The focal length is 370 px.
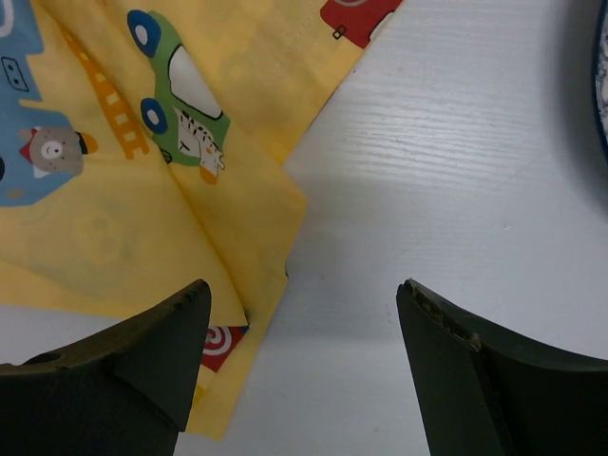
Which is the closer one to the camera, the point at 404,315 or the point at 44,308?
the point at 404,315

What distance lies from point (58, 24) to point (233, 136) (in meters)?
0.091

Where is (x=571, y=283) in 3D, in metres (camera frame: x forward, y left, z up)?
(0.203, -0.144, -0.029)

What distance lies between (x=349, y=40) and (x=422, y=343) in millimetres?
140

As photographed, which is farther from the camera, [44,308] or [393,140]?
[44,308]

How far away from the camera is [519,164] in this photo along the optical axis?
7.42 inches

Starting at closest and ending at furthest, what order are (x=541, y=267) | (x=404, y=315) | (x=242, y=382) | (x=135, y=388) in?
(x=135, y=388) < (x=404, y=315) < (x=541, y=267) < (x=242, y=382)

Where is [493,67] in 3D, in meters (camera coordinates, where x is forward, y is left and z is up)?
(0.178, -0.089, 0.078)

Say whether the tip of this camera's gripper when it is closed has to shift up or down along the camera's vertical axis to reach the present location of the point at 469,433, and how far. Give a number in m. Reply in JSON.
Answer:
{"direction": "down", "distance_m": 0.023}

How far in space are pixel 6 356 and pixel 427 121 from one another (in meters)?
0.278

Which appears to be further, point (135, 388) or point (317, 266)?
point (317, 266)

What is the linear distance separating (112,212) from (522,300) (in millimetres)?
229

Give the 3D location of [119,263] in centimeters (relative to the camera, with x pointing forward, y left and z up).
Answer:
(20.8, 10.6, -1.8)

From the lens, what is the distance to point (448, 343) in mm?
97

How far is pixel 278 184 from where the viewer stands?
7.50 inches

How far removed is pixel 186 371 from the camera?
118 mm

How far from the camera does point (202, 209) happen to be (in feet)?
0.647

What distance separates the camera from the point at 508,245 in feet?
0.652

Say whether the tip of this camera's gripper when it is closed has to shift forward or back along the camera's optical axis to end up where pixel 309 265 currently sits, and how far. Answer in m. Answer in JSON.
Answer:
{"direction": "forward", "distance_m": 0.057}

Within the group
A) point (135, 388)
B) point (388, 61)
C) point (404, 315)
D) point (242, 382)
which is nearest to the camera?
point (135, 388)

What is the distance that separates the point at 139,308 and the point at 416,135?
7.10 inches

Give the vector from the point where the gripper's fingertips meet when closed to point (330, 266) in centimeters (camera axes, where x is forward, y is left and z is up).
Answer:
(5.7, -1.4, 0.4)

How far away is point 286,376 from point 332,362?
0.029 metres

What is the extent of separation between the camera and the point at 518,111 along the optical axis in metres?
0.182

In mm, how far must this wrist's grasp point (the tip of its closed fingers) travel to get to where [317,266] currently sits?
58

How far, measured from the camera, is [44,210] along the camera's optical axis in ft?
0.646

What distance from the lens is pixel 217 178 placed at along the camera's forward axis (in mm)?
188
